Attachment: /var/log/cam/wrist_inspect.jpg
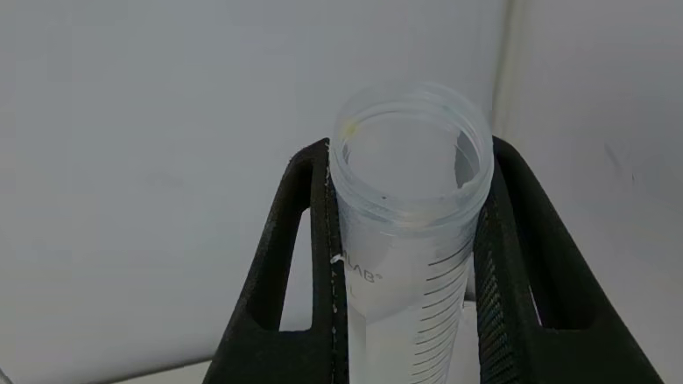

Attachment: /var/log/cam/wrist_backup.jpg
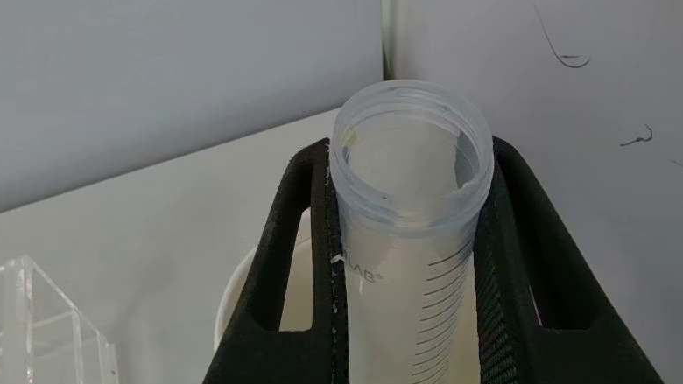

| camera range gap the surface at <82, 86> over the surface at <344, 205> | 17.4 centimeters |
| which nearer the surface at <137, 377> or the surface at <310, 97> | The surface at <137, 377> |
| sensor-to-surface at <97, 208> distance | 30.3 centimeters |
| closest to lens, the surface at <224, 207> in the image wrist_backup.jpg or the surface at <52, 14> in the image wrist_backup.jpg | The surface at <52, 14> in the image wrist_backup.jpg |
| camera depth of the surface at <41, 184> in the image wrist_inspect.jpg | 35.6 centimeters |
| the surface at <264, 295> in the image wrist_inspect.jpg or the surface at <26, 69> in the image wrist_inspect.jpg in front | The surface at <264, 295> in the image wrist_inspect.jpg |
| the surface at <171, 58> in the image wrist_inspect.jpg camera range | 32.5 centimeters |
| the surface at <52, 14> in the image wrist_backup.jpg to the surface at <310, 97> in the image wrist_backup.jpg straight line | 14.4 centimeters |
